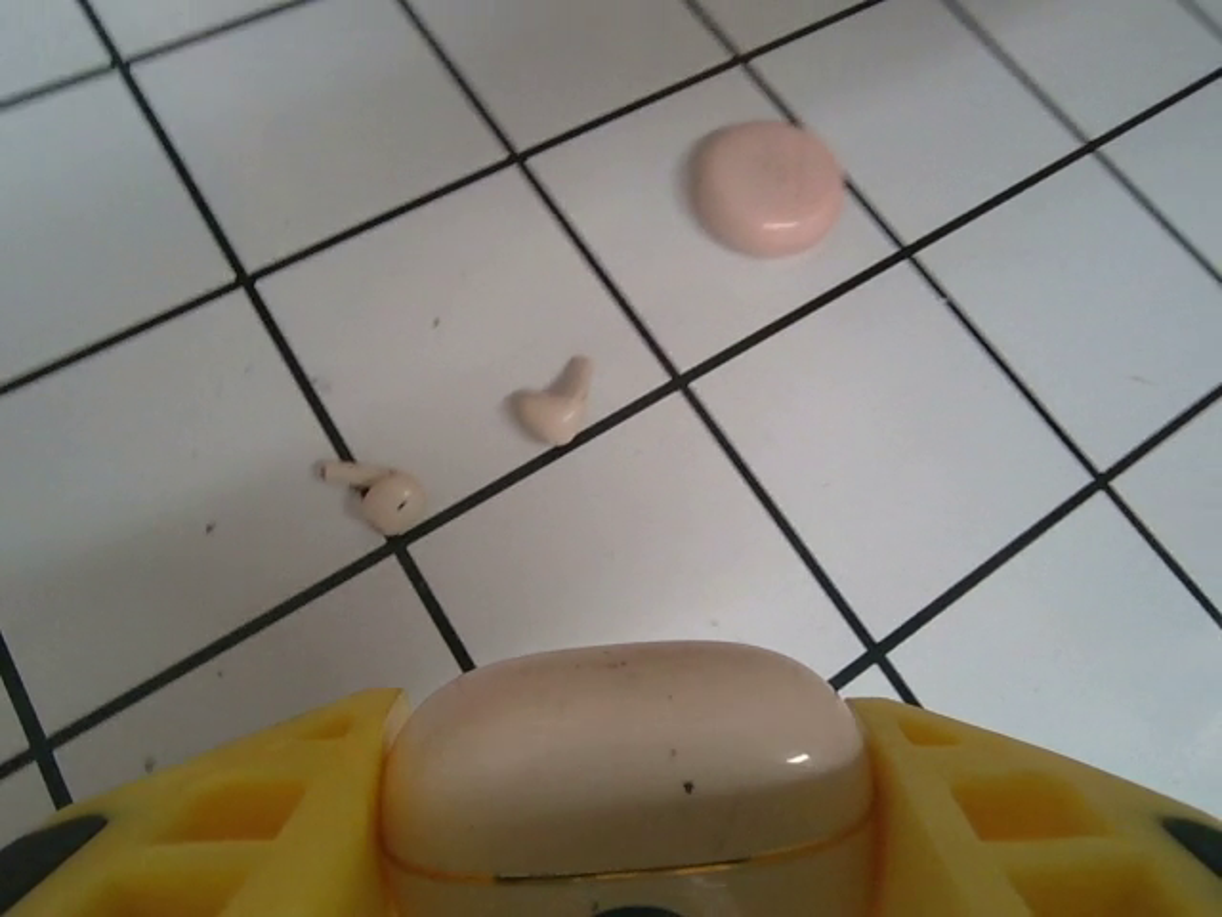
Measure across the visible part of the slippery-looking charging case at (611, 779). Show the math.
Physical size ~ 4.8 cm
Edges: (384, 779), (869, 779)
Apparent size = 869 - 384 = 485 px
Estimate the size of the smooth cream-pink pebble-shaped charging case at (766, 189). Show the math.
Physical size ~ 5.0 cm
Edges: (692, 189), (842, 189)
Apparent size = 842 - 692 = 150 px
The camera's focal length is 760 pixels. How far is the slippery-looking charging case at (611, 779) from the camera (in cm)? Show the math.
Distance = focal length * physical size / apparent size = 760 * 4.8 / 485 = 7.5 cm
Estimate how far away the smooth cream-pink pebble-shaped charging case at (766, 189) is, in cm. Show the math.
Distance = focal length * physical size / apparent size = 760 * 5.0 / 150 = 25.3 cm
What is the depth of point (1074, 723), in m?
0.217
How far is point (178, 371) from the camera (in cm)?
22.5
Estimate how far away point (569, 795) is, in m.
0.071
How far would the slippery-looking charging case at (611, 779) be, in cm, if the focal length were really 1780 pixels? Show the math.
Distance = focal length * physical size / apparent size = 1780 * 4.8 / 485 = 17.6 cm
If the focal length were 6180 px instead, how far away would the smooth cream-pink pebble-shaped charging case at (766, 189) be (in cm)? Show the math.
Distance = focal length * physical size / apparent size = 6180 * 5.0 / 150 = 206.0 cm
